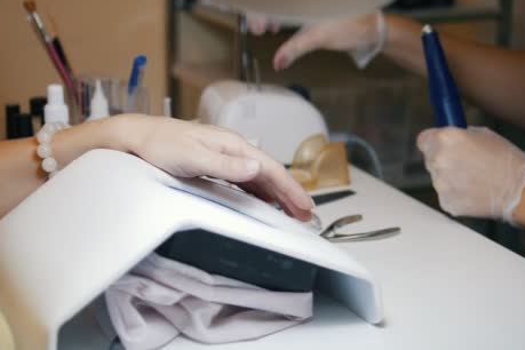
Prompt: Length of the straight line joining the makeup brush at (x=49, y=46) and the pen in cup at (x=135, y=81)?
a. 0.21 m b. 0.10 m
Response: b.

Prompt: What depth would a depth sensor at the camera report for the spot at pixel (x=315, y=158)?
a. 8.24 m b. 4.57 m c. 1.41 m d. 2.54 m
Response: c.

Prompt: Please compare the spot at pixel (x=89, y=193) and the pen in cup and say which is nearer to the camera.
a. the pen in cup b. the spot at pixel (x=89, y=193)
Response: b.

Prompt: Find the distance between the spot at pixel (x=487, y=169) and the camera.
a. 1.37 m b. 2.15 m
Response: a.

